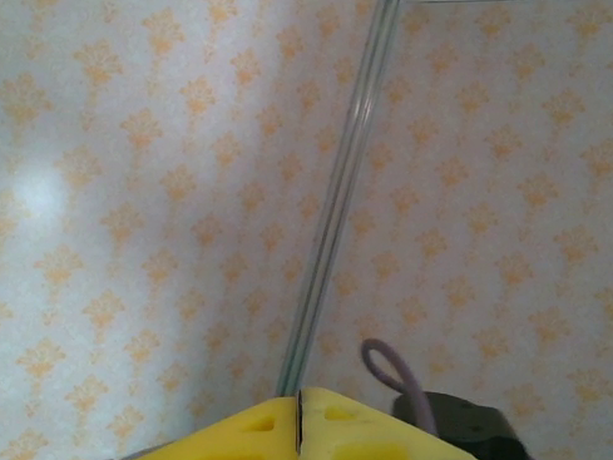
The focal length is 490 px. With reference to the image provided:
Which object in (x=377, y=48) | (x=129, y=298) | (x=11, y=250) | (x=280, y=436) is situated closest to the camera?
(x=280, y=436)

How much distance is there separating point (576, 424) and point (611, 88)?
469 mm

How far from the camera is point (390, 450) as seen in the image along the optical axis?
71 millimetres

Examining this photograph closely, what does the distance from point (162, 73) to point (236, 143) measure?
6.23 inches

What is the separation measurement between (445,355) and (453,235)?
0.651ft

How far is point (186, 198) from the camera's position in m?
0.705

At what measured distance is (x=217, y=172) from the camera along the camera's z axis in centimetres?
73.5

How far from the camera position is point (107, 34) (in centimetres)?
56.1

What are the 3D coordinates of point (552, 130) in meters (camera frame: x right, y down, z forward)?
(0.361, -0.145, 0.726)

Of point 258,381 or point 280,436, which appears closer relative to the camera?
point 280,436

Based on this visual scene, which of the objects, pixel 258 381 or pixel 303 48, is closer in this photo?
pixel 303 48

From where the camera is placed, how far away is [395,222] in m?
0.882

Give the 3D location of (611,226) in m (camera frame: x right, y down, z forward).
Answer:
(0.417, -0.005, 0.674)

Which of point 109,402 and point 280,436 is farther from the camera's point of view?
point 109,402

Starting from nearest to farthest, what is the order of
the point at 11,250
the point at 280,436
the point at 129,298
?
the point at 280,436 < the point at 11,250 < the point at 129,298

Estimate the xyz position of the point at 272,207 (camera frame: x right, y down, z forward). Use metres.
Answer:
(-0.058, -0.038, 0.840)

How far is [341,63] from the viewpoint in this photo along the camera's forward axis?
0.869 m

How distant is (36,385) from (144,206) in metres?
0.263

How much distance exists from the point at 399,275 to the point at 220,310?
317 mm

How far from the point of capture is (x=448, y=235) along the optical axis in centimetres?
82.1

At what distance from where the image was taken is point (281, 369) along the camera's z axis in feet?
3.225

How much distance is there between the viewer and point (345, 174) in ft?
3.031

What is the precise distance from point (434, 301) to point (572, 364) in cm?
22.1
